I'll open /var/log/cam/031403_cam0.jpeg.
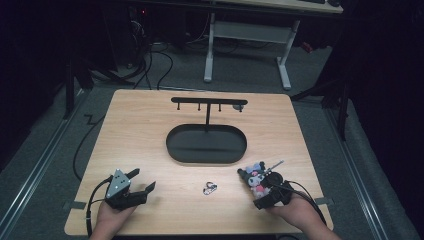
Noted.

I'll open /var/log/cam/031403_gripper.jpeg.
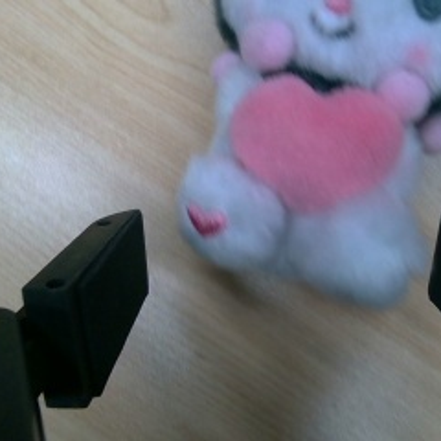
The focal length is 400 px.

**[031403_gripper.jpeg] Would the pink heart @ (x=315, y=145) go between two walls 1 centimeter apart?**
no

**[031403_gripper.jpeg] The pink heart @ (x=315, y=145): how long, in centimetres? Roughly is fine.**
In the real world, the longest dimension of the pink heart @ (x=315, y=145) is about 3 centimeters.

